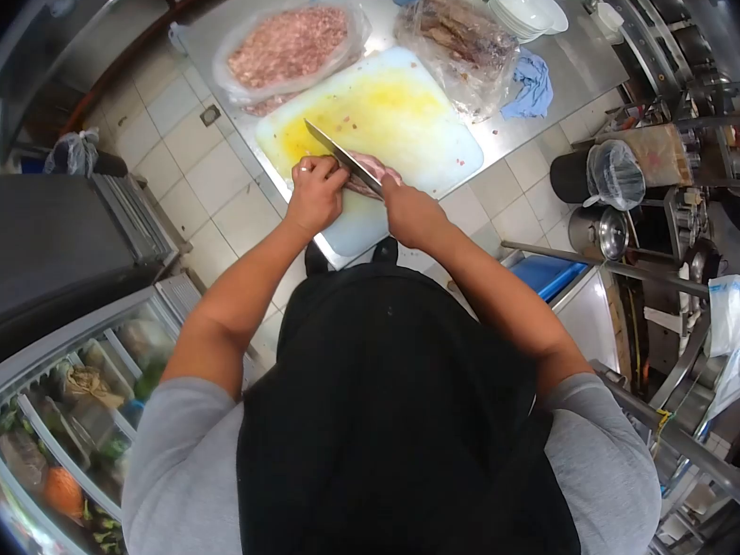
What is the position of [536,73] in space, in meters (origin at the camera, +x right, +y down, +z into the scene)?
(0.436, -0.542, 0.532)

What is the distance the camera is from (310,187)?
0.467 m

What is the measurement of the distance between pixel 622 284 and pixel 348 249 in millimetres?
2295

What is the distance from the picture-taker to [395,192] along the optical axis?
440 millimetres

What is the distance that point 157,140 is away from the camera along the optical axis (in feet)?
3.829

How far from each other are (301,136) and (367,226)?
0.225 m

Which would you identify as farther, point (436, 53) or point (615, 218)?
point (615, 218)

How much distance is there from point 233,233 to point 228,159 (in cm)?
39.2

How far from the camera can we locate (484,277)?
0.372 meters

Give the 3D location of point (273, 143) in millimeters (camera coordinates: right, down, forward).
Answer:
(-190, -262, 505)

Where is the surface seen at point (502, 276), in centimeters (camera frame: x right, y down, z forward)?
(18.4, -0.2, 37.5)

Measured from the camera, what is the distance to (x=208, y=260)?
4.349 ft

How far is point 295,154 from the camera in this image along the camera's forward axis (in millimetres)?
514

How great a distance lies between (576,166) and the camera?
4.693 ft

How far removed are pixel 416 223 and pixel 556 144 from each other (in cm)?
174.2

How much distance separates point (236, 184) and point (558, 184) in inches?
74.00

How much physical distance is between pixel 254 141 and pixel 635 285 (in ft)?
8.011

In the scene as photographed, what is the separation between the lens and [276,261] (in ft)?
1.452

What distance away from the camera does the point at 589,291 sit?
870 millimetres
